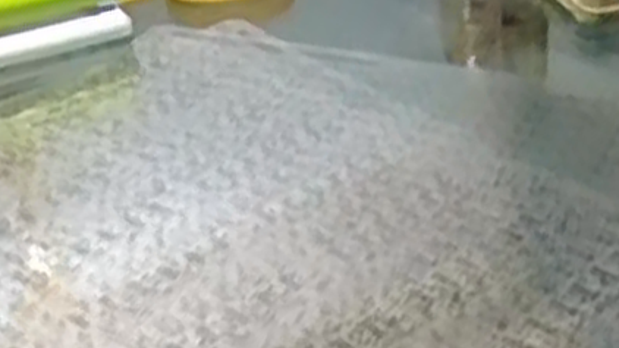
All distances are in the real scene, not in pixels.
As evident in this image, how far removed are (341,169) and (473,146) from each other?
61 millimetres

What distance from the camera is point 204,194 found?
46.9cm

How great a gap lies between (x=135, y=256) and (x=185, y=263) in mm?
23

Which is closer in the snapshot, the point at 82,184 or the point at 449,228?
the point at 449,228

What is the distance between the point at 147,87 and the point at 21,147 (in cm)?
7.9

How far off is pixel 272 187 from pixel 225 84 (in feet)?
0.40

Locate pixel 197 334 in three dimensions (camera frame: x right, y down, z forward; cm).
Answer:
(-3.9, 5.6, 37.9)

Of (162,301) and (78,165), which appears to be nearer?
(162,301)

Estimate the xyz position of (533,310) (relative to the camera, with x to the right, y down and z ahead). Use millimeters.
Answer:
(78, 48, 368)

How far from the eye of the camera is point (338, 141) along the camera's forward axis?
500 millimetres

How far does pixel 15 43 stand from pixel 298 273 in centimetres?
30.5

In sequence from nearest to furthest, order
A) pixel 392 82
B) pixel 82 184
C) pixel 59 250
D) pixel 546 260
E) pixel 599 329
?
pixel 599 329 → pixel 546 260 → pixel 59 250 → pixel 82 184 → pixel 392 82

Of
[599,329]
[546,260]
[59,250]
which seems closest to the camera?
[599,329]

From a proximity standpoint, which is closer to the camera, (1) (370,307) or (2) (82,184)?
(1) (370,307)

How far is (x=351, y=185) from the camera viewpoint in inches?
18.12

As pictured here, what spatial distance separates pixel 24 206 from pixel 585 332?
9.89 inches

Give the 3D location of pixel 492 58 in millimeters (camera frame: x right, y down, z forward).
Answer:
(168, -107, 968)

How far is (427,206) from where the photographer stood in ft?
1.44

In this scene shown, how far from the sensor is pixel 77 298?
16.04 inches

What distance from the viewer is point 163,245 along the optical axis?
43.3 centimetres

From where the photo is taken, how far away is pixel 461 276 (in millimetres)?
393

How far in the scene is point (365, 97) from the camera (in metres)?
0.54

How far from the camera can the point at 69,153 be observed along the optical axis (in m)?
0.52
